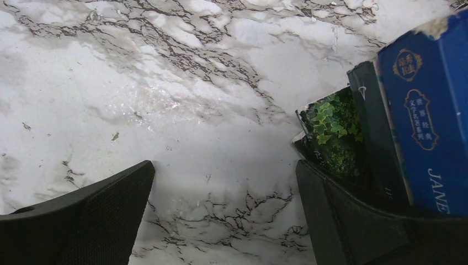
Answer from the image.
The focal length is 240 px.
Question: I need to know whether the dark green book at column 379, row 139 is less than 20 centimeters from the hand's fingertips.
Answer: Yes

